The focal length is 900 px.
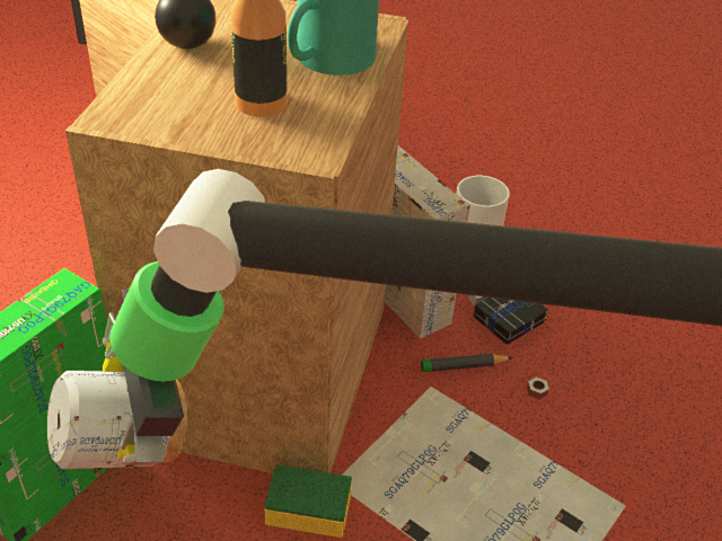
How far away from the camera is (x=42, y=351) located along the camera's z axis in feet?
3.068

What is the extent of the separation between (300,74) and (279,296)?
235 mm

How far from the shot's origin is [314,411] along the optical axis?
1.037 meters

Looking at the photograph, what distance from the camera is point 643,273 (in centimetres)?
54.7

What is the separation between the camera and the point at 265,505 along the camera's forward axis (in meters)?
1.056

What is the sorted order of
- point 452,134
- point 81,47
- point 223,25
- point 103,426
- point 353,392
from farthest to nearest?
1. point 81,47
2. point 452,134
3. point 353,392
4. point 223,25
5. point 103,426

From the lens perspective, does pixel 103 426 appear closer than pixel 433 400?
Yes

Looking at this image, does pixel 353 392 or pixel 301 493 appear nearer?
pixel 301 493

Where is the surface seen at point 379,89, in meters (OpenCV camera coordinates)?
(0.019, -0.190, 0.947)

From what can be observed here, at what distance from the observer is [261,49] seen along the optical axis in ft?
2.744

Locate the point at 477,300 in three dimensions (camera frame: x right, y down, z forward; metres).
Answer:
(0.177, 0.045, 1.371)

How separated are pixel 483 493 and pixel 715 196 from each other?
2.624 feet

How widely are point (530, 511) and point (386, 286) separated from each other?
1.319ft

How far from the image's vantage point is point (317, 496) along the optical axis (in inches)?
42.07

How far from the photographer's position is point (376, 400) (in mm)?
1234

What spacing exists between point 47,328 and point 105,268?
8.7 centimetres

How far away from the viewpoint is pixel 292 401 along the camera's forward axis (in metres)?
1.034

